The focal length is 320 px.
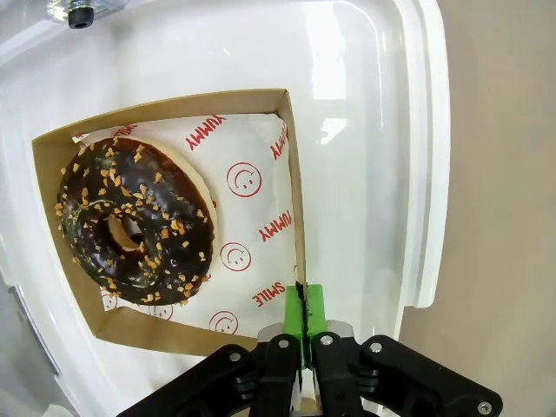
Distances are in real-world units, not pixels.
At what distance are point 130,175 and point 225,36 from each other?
0.08m

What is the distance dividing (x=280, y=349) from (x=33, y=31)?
216 mm

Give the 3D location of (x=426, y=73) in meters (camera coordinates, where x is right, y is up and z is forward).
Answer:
(0.063, 0.059, 0.115)

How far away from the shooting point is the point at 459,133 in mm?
144

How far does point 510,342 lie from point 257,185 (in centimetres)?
22.8

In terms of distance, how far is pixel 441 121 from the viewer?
11.9 centimetres

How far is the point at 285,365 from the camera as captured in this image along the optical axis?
0.303 ft

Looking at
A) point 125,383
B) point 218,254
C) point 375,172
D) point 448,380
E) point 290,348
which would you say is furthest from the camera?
point 125,383

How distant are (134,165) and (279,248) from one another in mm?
86

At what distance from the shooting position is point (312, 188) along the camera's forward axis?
0.16 m

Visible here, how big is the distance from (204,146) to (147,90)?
0.04 metres

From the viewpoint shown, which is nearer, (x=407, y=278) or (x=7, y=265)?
(x=407, y=278)

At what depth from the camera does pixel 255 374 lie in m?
0.10

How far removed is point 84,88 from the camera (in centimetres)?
14.9

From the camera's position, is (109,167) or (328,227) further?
(328,227)

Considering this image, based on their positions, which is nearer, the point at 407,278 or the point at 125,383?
the point at 407,278

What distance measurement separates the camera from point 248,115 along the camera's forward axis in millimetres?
147

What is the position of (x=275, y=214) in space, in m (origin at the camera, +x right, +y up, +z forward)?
(-0.001, -0.001, 0.161)

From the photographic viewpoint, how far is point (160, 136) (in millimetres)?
150

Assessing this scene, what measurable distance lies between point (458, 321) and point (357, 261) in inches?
3.69

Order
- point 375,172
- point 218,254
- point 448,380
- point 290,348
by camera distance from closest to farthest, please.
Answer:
point 448,380 → point 290,348 → point 375,172 → point 218,254

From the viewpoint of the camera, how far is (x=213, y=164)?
156 millimetres

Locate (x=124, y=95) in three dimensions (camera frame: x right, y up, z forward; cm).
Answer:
(-8.2, 6.3, 14.8)
